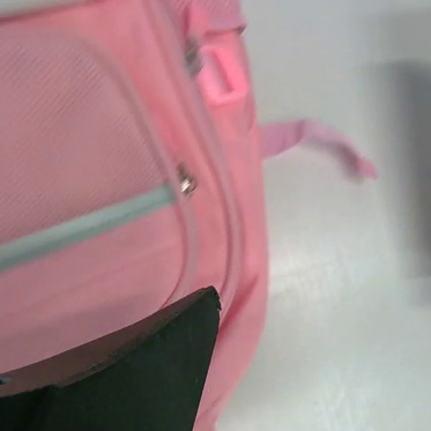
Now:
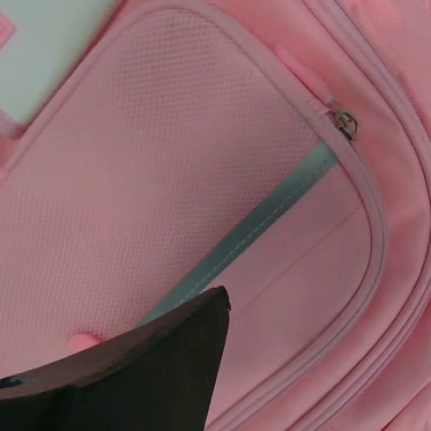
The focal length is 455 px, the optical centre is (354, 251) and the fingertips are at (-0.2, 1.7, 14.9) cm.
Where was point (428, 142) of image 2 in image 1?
[238, 225]
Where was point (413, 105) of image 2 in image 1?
[234, 195]
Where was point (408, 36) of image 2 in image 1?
[239, 152]
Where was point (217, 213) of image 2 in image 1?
[24, 215]
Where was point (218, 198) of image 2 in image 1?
[33, 202]
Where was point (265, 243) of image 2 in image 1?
[65, 254]
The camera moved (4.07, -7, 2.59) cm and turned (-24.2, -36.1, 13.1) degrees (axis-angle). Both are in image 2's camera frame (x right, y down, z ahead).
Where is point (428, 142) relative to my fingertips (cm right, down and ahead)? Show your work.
In image 1: (238, 225)
Lens distortion: small
Corrected for the turn = (238, 225) rotated by (24.2, 36.1, -13.1) degrees = (512, -1)
Parallax in y = -1 - 142 = -143 px
Pixels from centre = -1 - 251 = -252 px
Depth = (focal length · move down - pixels from centre · move ahead) / parallax = (455 · (-7) - (-252) · 2.59) / (-143) = (-3185 - (-652.68)) / (-143) = -2532.32 / (-143) = 17.7 cm
Right of the camera = (x - centre x) · depth / focal length = (428 - 354) · 17.7 / 455 = 2.9 cm
Down from the camera = (y - centre y) · depth / focal length = (142 - 251) · 17.7 / 455 = -4.2 cm
Offset = (right, down, depth) - fingertips = (2.9, -4.2, 17.7) - (-0.2, 1.7, 14.9) = (3.1, -5.9, 2.8) cm
Between the fingers? no
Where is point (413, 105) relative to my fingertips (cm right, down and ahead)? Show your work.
In image 1: (234, 195)
Lens distortion: small
Corrected for the turn = (234, 195) rotated by (24.2, 36.1, -13.1) degrees = (500, -36)
Parallax in y = -36 - 105 = -141 px
Pixels from centre = -36 - 251 = -287 px
Depth = (focal length · move down - pixels from centre · move ahead) / parallax = (455 · (-7) - (-287) · 2.59) / (-141) = (-3185 - (-743.33)) / (-141) = -2441.67 / (-141) = 17.3 cm
Right of the camera = (x - centre x) · depth / focal length = (413 - 354) · 17.3 / 455 = 2.2 cm
Down from the camera = (y - centre y) · depth / focal length = (105 - 251) · 17.3 / 455 = -5.6 cm
Offset = (right, down, depth) - fingertips = (2.2, -5.6, 17.3) - (-0.2, 1.7, 14.9) = (2.4, -7.3, 2.4) cm
Between the fingers? no
